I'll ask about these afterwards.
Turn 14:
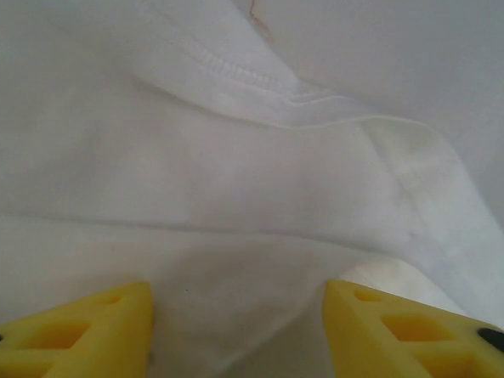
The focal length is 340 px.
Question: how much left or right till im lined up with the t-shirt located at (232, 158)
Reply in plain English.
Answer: It's 2 millimeters left.

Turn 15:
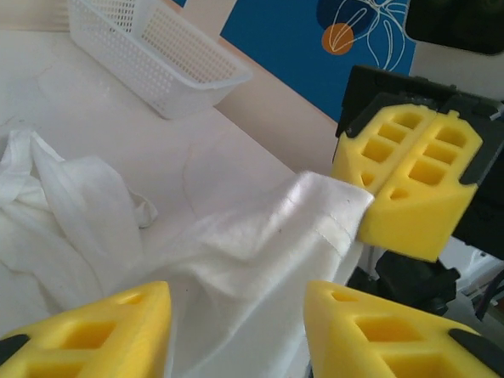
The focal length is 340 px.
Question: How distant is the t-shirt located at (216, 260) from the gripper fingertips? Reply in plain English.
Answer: I'd put it at 16 millimeters.

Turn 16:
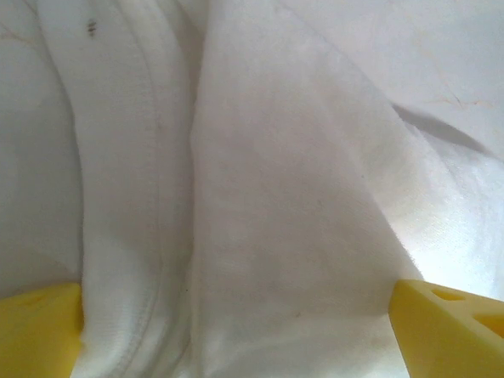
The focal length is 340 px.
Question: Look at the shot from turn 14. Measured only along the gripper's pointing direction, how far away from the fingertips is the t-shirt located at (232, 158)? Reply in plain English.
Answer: The t-shirt located at (232, 158) is 34 millimeters ahead.

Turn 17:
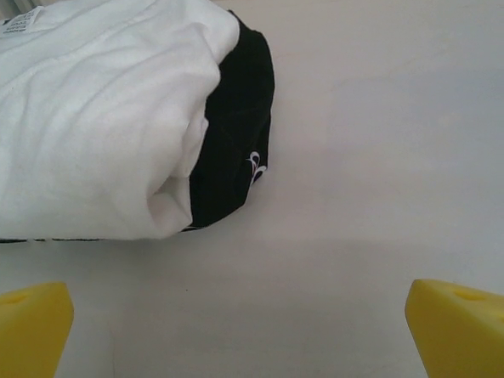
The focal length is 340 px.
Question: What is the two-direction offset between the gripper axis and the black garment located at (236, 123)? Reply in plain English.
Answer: Move 0 millimeters left and 16 millimeters up to align with the black garment located at (236, 123).

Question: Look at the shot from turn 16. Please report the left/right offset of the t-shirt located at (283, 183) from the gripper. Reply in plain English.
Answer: Something like 12 millimeters right.

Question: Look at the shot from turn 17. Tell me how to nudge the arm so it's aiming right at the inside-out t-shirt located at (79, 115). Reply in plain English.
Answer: 61 millimeters left and 37 millimeters up in the tool frame.

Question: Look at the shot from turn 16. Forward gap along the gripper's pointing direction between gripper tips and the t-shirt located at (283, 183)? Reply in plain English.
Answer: It's 8 millimeters.

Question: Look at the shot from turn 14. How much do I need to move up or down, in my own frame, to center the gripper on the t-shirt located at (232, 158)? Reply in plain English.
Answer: Around 28 millimeters up, I think.

